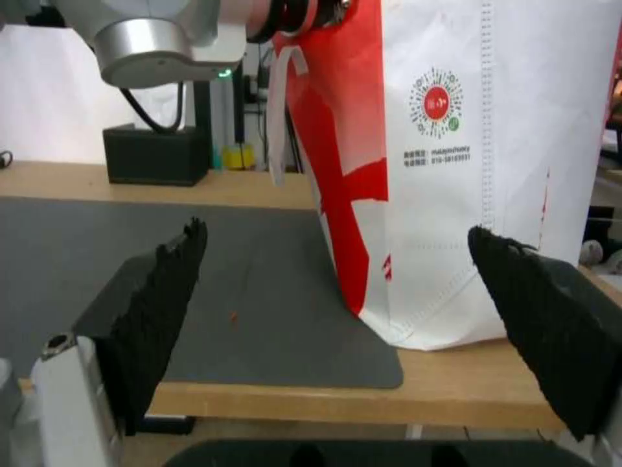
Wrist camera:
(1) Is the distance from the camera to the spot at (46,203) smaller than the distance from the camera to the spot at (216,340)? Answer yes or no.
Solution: No
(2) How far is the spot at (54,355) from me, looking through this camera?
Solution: Around 0.068 m
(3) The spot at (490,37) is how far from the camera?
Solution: Around 0.287 m
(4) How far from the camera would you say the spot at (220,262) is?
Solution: Around 0.485 m
